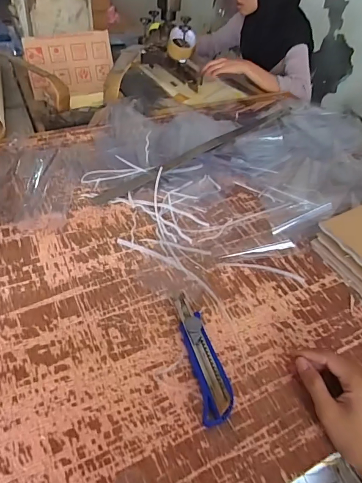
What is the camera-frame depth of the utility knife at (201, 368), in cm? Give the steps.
Opposite edges: (182, 293), (215, 426)
Physical span across the line of sight ≈ 17.1 cm
Span in the image = √((215 - 182)² + (426 - 293)²) = 137 px
Focal length ≈ 350 px
Distance from the camera = focal length × physical span / span in the image = 350 × 17.1 / 137 = 43.7 cm
